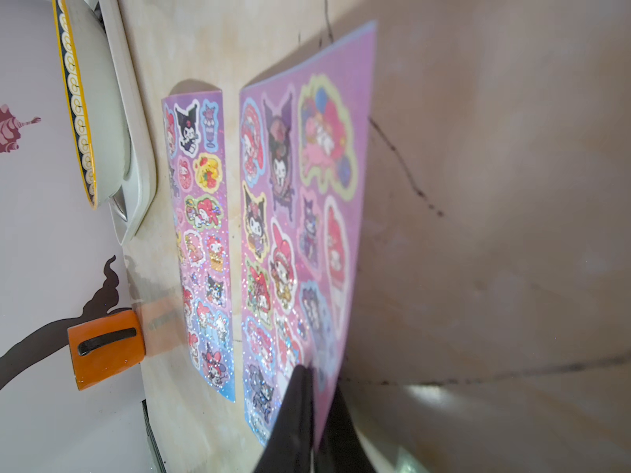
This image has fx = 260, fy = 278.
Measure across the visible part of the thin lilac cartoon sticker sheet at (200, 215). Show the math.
Actual span ≈ 16.7 cm
Edge pixels: (191, 93), (214, 388)
Span in the image = √((214 − 191)² + (388 − 93)²) = 296 px
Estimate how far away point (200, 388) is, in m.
0.220
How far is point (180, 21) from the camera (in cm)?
13.9
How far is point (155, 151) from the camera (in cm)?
21.3
